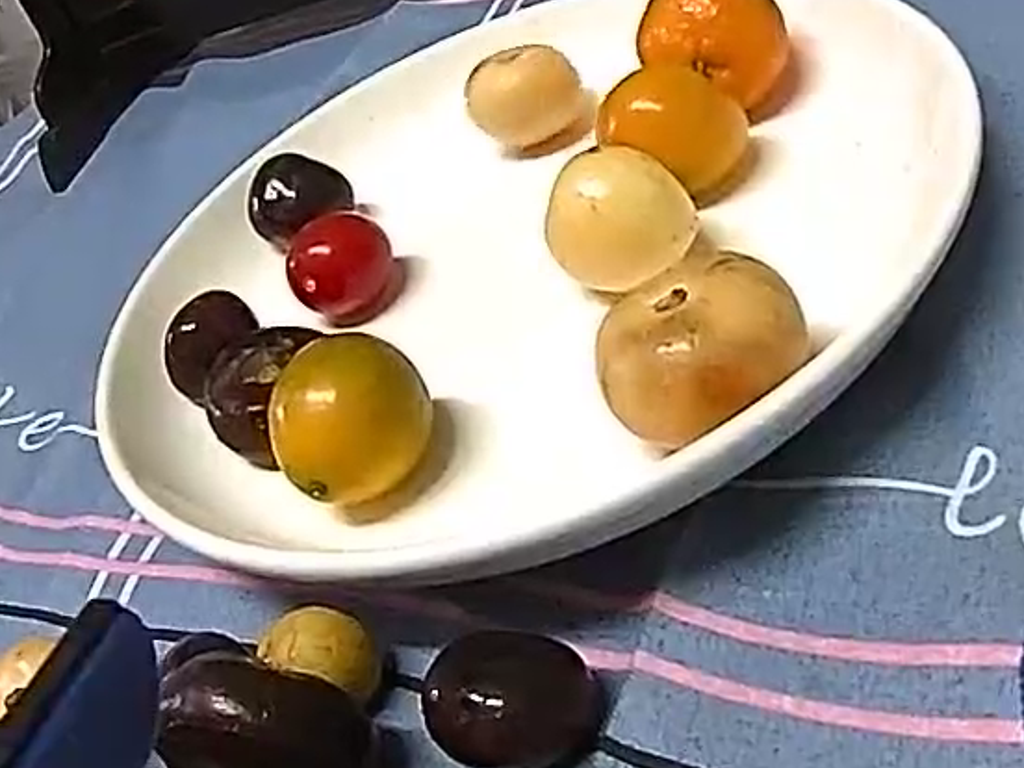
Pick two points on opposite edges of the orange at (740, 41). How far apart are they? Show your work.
Actual span ≈ 4.5 cm
Endpoints: (652, 0), (788, 64)
Span in pixels = √((788 - 652)² + (64 - 0)²) = 150 px
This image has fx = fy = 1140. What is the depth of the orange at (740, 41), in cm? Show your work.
Depth = focal length × actual span / span in pixels = 1140 × 4.5 / 150 = 34.2 cm
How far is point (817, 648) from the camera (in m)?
0.203
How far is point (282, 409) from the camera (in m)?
0.253
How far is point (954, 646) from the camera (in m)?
0.189
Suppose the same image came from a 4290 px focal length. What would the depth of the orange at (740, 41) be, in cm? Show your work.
Depth = focal length × actual span / span in pixels = 4290 × 4.5 / 150 = 128.7 cm
